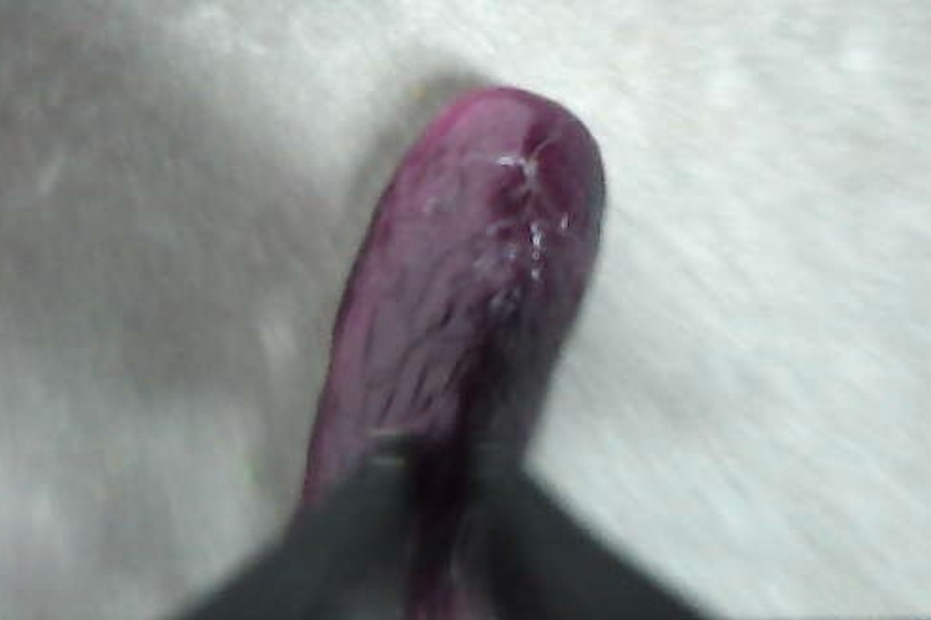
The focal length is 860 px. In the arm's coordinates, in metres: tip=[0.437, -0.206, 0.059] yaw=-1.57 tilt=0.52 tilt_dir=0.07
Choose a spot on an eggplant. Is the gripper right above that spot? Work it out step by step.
Eggplant: pixel (464, 307)
Spot straight below the gripper: (439, 461)
Error right in the image ≈ 0.004 m
Error up in the image ≈ 0.024 m
Image right, in the arm's axes = (cos(yaw), sin(yaw)) = (cos(-1.57), sin(-1.57)) = (0.001, -1.000)
Image up, in the arm's axes = (-sin(yaw), cos(yaw)) = (1.000, 0.001)
Move = error right * image right + error up * image up = 0.004 * (0.001, -1.000) + 0.024 * (1.000, 0.001) = (0.024, -0.004) m
New position = tip + move = (0.437, -0.206) + (0.024, -0.004) = (0.461, -0.210) m
Length of the move = sqrt(0.024^2 + (-0.004)^2) = 0.024 m
Lined up (within 0.02 m)? 0.024 >= 0.02, so no
